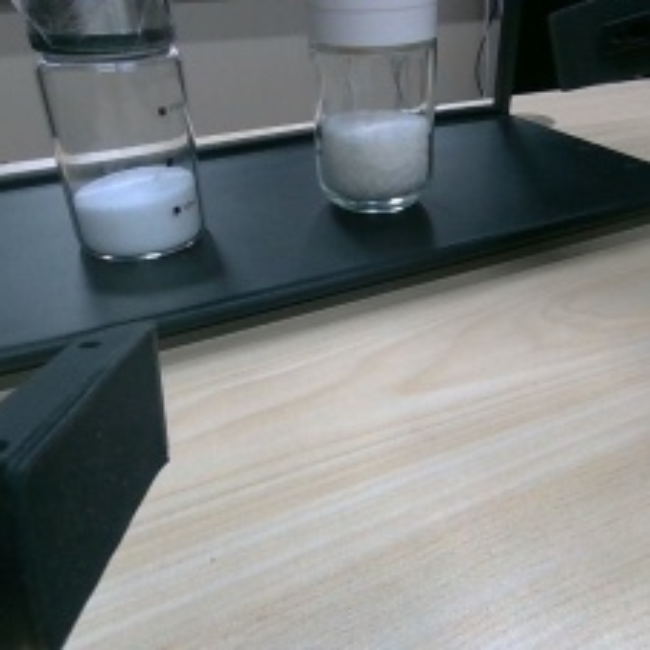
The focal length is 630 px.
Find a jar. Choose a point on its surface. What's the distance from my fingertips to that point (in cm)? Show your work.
Where the fingertips would meet: pixel (420, 347), depth ≈ 11.4 cm
Jar: pixel (110, 81), depth ≈ 23.5 cm
Forward = object depth - fingertip depth = 23.5 - 11.4 = 12.1 cm
Right of the fingertips ≈ -10.7 cm
Down from the fingertips ≈ -9.2 cm
Total distance = √(forward² + right² + down²) = √(12.1² + (-10.7)² + (-9.2)²) = 18.6 cm
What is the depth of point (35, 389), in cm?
7.6
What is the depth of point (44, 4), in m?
0.221
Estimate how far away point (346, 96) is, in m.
0.279
